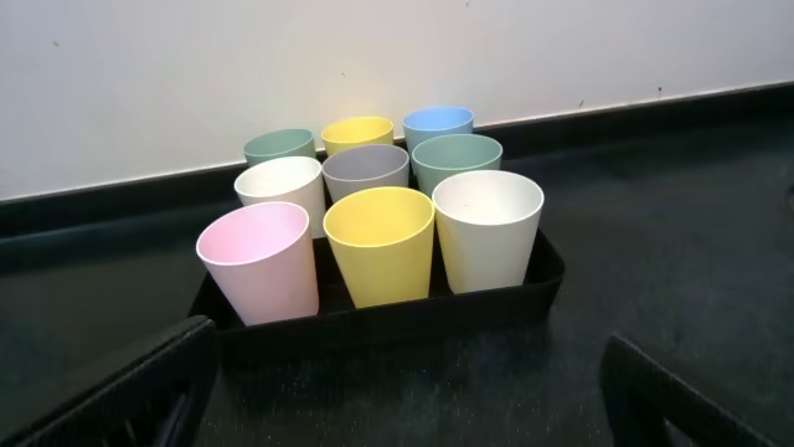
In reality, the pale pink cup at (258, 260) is 6.8 cm wide.
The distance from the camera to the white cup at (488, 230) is 24.0 cm.
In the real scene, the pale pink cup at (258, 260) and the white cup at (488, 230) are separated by 13.8 cm, point to point.
